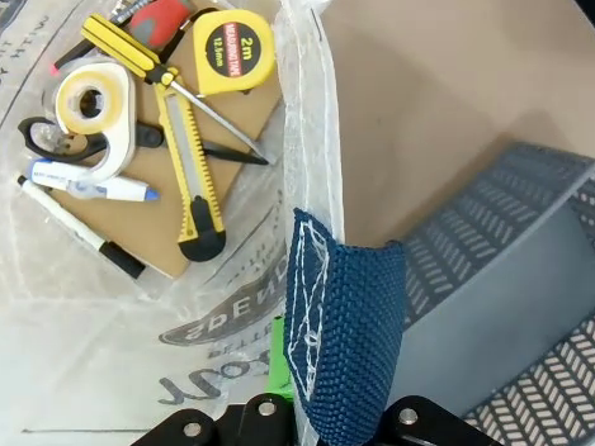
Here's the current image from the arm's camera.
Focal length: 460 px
- If you stretched a string from the spot at pixel (325, 276) straight to the spot at pixel (490, 90), how long would it be?
- 33 centimetres.
- What's the distance from my viewpoint to the spot at pixel (322, 335)?
- 9 centimetres.
- I'd like the distance from the camera to the spot at pixel (325, 276).
- 9 centimetres.
- Tell me how far into the scene the spot at pixel (211, 110) sits, measured from the camera.
- 35 centimetres.
- Camera-to-spot at pixel (118, 123) range?
- 34 centimetres.
- Need depth of the spot at pixel (537, 5) from the camera.
- 33 centimetres.
